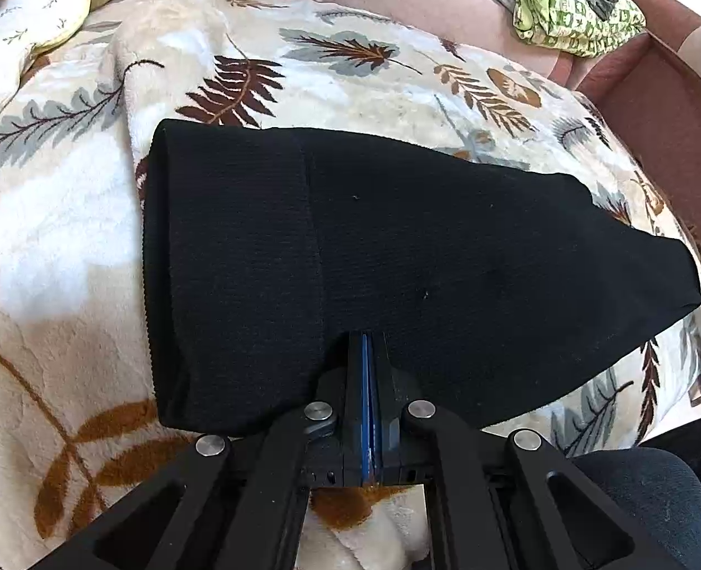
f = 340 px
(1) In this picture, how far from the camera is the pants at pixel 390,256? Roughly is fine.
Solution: 13 cm
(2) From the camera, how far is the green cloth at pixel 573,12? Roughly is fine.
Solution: 43 cm
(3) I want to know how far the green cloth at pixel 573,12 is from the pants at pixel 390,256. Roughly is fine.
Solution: 78 cm
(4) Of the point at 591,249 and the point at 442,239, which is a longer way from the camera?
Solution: the point at 591,249
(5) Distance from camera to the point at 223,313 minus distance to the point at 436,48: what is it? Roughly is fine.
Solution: -32 cm
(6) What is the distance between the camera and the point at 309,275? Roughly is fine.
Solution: 11 cm
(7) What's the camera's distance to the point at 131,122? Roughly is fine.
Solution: 12 cm
